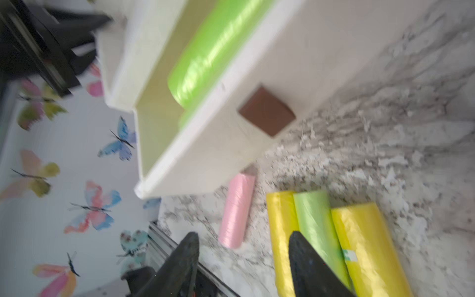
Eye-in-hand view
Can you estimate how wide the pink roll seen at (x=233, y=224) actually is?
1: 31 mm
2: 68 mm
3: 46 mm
3
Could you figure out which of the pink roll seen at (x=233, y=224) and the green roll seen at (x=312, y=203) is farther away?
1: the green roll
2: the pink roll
2
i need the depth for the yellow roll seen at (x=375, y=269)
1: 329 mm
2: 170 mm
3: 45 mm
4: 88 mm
2
